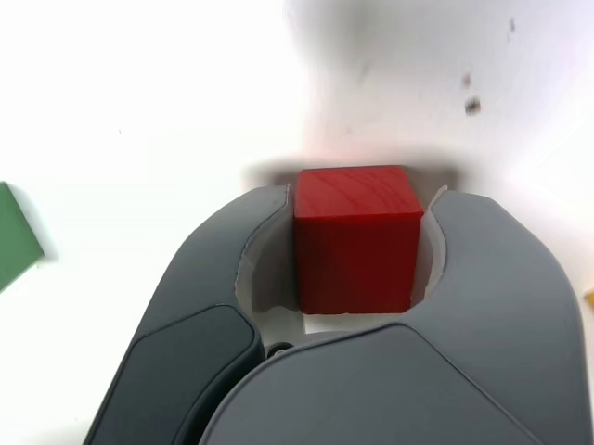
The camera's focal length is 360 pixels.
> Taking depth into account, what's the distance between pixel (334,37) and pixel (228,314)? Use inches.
3.9 inches
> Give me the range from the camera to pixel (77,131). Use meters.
0.145 meters
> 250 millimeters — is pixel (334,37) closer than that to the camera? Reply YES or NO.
YES
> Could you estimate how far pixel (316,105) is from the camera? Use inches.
5.3 inches
